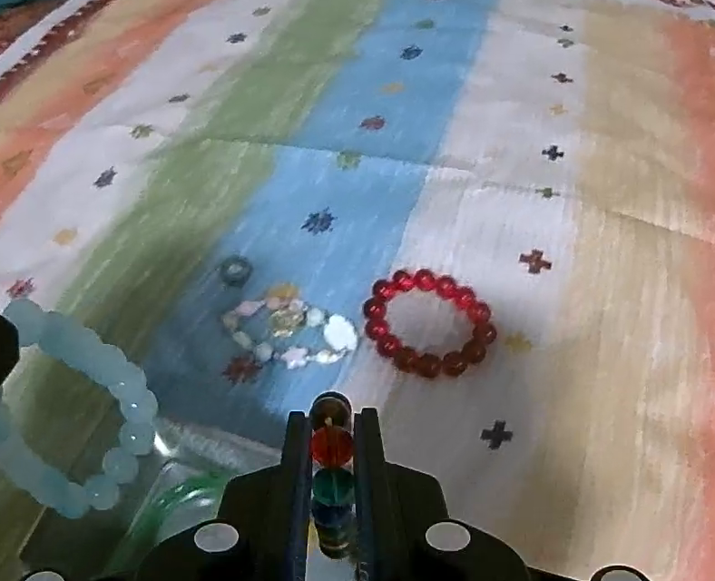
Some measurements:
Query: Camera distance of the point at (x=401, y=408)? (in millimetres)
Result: Around 280 mm.
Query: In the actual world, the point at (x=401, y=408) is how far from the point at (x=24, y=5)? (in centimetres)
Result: Around 87.7 cm.
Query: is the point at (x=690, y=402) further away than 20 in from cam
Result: No
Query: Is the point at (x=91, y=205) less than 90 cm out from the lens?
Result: Yes
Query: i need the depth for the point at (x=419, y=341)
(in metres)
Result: I'd estimate 0.302 m.
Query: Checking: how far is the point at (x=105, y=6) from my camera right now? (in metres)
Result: Close to 0.660 m.
